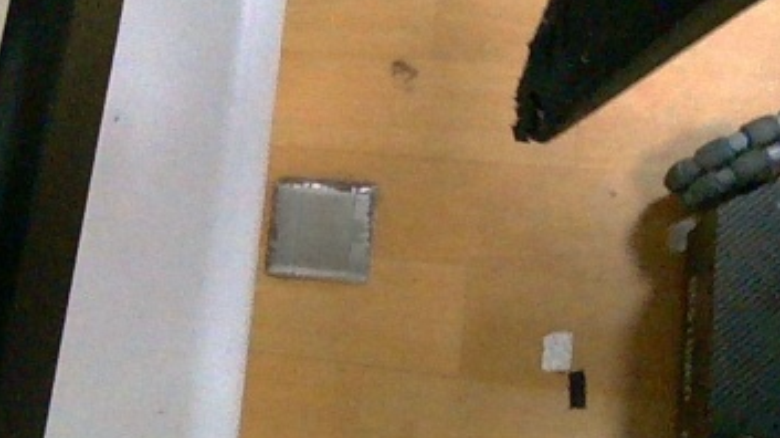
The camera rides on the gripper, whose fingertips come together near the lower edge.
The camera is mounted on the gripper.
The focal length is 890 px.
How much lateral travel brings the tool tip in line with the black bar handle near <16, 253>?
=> left: 33 millimetres
